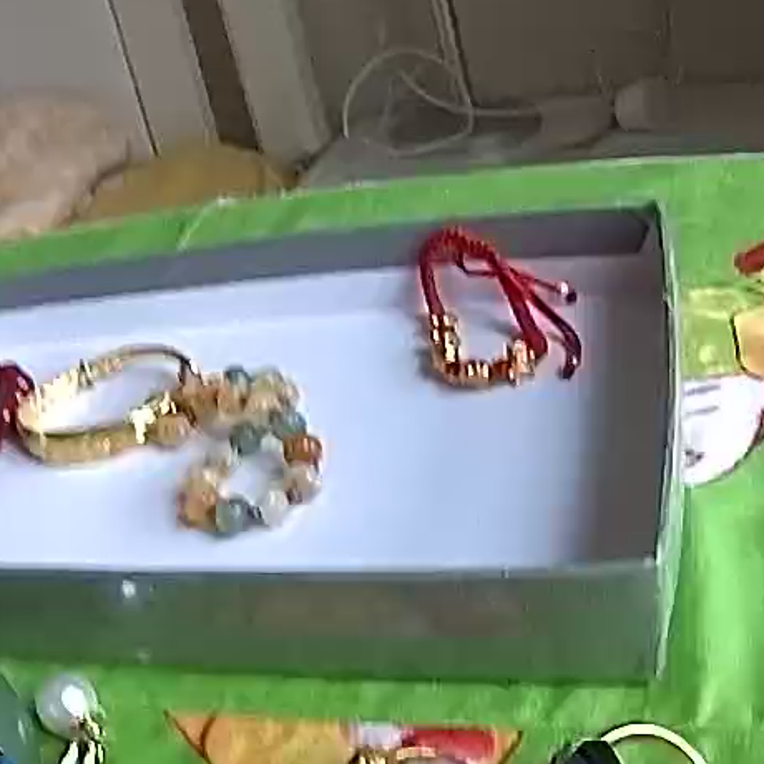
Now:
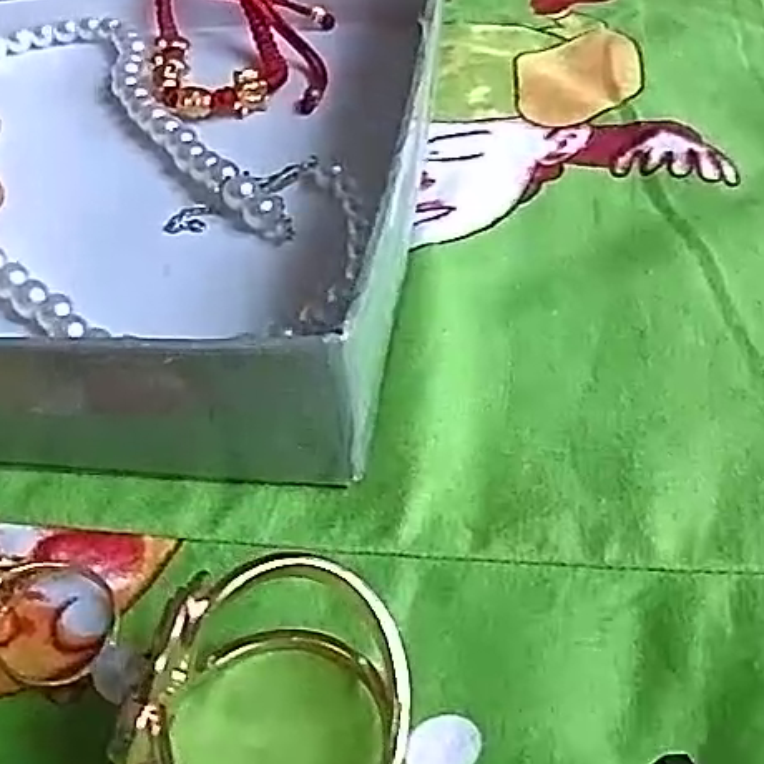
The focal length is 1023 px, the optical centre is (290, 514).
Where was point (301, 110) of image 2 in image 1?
[563, 376]
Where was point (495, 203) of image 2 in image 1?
[735, 448]
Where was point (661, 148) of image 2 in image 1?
out of view
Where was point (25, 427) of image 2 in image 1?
[379, 647]
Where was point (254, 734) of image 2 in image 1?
out of view
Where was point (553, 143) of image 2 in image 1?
out of view
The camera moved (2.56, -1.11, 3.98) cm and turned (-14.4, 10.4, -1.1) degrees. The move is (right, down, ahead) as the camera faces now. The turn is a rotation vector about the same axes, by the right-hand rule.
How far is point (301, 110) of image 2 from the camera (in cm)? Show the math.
In image 1: (563, 376)
Lens distortion: too large to triangulate
Depth ≈ 22.9 cm
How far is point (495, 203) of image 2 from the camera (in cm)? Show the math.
In image 1: (735, 448)
Lens distortion: too large to triangulate
Depth ≈ 20.4 cm
